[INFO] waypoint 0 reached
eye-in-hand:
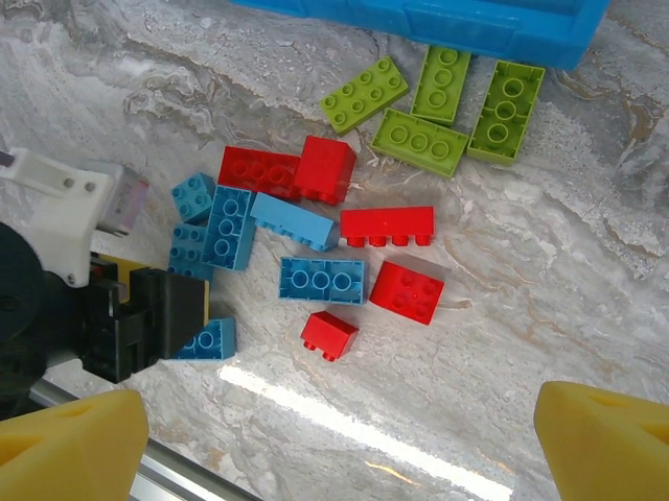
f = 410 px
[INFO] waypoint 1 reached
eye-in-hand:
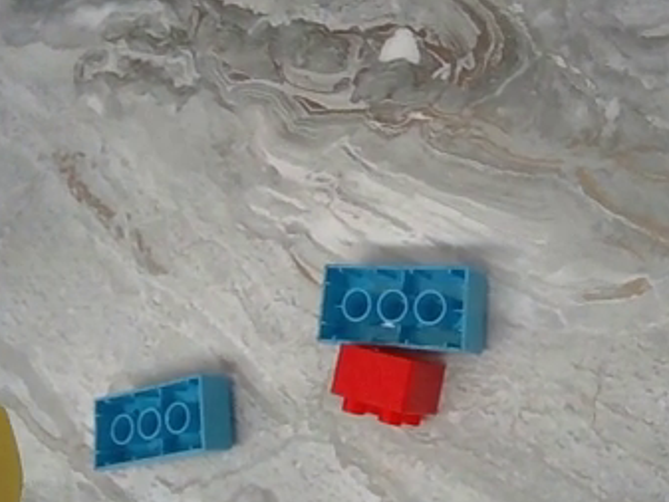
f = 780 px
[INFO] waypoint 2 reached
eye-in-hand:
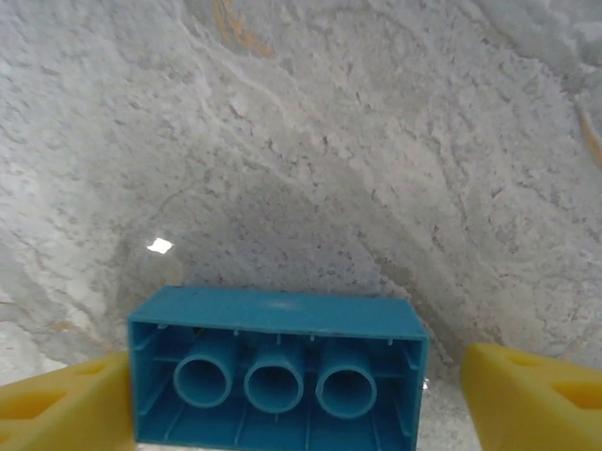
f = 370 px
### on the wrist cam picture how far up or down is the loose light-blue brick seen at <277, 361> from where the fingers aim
Target offset 0.4 inches up.

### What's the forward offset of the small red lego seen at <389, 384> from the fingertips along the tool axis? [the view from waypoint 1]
5.8 inches forward.

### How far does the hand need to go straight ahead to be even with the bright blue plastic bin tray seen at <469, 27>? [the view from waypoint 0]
Approx. 8.8 inches.

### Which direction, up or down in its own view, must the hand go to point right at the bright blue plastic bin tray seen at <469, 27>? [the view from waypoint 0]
Up, in the camera frame.

